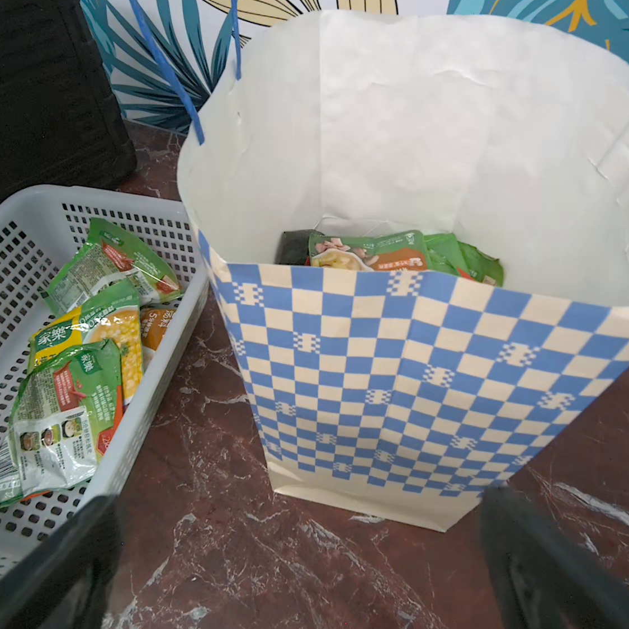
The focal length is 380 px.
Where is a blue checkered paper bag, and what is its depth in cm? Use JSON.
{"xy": [478, 127], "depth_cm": 33.3}
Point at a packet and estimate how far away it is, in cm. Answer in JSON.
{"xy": [113, 255], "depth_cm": 46.4}
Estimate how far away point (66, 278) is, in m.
0.455
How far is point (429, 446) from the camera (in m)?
0.205
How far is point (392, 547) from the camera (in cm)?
31.9
